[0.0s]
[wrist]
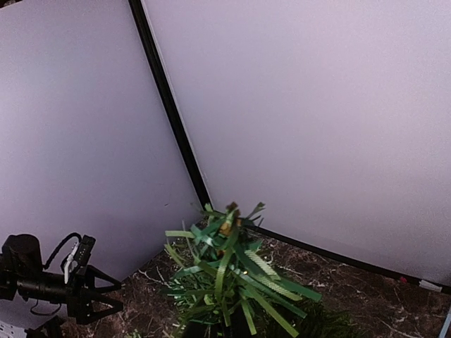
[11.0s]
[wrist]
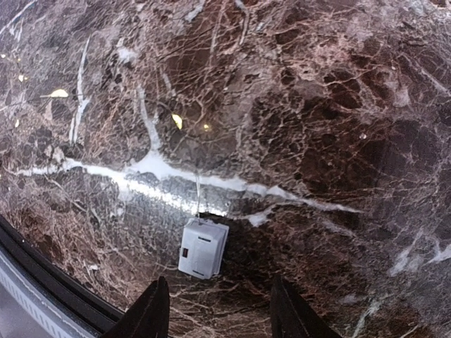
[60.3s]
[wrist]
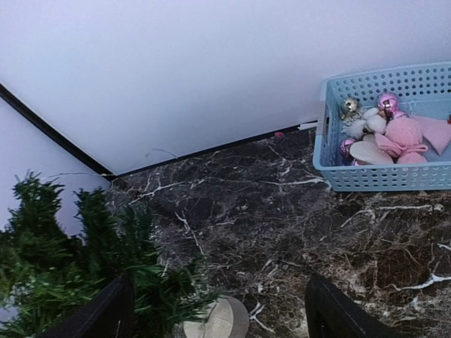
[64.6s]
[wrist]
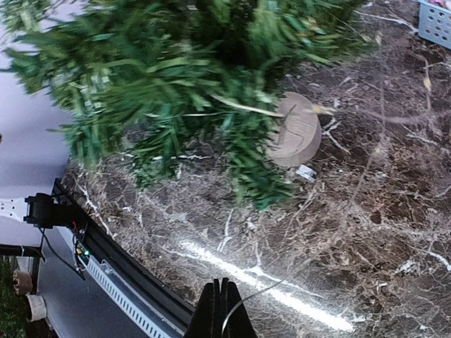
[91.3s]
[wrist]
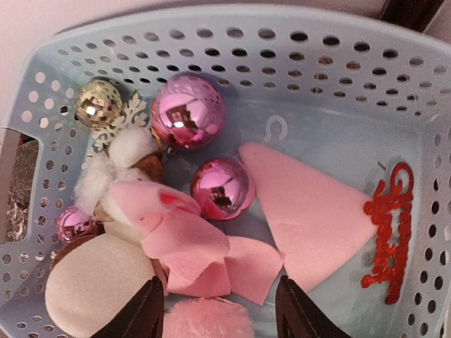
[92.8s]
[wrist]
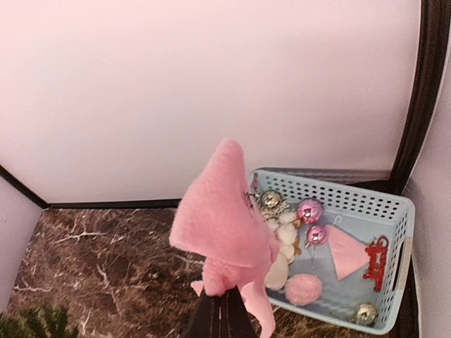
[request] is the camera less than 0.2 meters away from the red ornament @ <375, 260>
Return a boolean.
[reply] false
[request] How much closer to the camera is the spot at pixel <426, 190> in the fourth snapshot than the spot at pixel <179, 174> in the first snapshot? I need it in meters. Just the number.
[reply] 0.654
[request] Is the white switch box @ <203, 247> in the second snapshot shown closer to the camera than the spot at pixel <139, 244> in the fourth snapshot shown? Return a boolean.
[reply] true
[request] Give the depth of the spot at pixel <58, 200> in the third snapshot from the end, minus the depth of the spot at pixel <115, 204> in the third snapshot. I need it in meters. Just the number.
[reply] -0.137
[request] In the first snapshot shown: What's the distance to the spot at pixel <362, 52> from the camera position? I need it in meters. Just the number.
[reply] 0.327
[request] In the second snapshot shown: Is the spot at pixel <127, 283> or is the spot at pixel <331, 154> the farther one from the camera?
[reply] spot at pixel <127, 283>
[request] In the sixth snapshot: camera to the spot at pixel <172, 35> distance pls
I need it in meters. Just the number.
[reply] 0.279
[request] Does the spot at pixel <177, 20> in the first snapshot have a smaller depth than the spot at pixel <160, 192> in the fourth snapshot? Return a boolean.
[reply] false
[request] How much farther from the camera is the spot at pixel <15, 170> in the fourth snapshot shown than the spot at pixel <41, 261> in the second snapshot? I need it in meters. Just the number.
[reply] 0.409
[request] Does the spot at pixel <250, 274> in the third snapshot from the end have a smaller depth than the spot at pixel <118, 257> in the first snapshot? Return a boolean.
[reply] true
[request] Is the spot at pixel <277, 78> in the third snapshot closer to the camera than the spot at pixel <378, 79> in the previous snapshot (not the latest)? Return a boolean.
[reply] false
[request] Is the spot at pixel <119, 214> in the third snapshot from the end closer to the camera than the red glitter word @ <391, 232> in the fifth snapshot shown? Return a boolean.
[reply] false
